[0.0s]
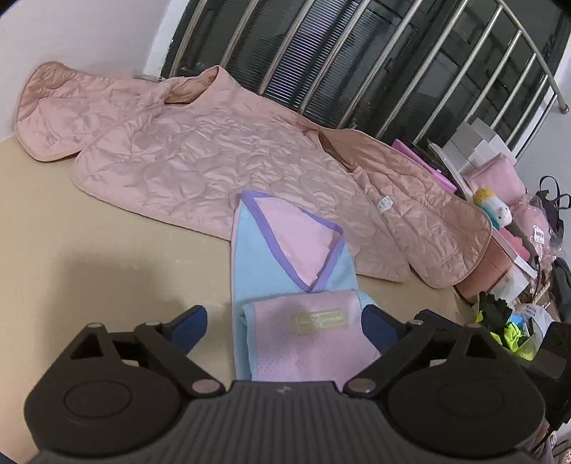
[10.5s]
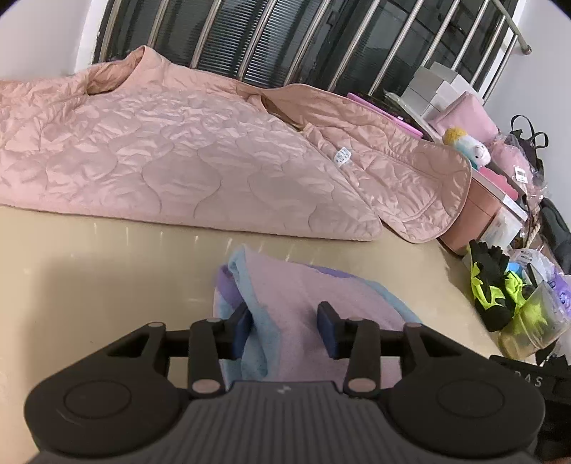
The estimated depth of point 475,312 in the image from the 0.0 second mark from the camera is 45.0 centimeters.
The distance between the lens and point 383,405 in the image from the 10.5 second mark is 5.0 centimeters.
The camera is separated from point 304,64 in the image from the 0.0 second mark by 71.3 centimeters.
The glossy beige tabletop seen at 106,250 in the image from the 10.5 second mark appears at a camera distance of 17.0 centimeters.
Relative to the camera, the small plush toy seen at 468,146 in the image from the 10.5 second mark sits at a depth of 44.1 centimeters.
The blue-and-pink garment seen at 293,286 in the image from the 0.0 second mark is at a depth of 28.1 centimeters.
